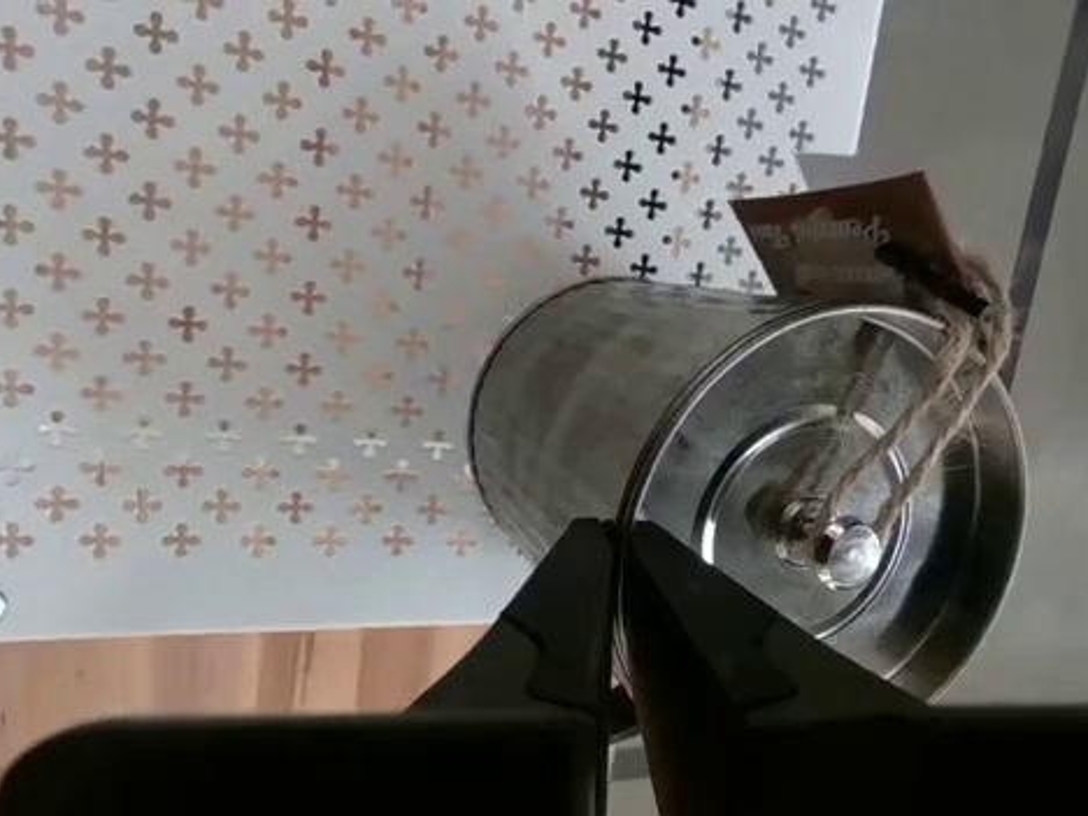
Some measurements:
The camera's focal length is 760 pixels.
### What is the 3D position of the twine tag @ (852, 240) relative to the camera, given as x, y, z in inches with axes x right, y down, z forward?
(1.9, -1.1, 4.8)

